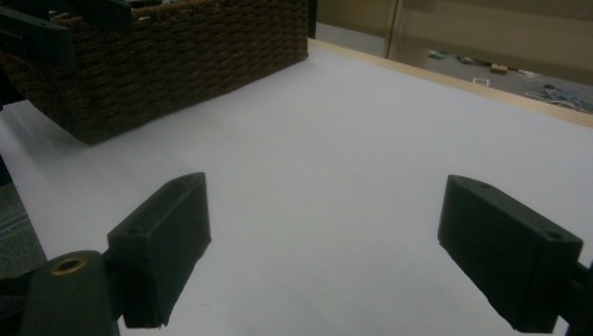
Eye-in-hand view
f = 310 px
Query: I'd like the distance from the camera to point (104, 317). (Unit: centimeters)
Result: approx. 4.8 cm
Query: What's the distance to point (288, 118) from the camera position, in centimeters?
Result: approx. 38.0 cm
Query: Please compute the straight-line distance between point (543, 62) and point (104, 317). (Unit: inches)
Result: approx. 72.3 in
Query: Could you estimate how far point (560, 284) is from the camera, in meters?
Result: approx. 0.068 m
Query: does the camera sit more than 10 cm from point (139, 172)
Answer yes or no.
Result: yes
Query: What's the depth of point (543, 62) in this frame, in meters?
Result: approx. 1.378 m
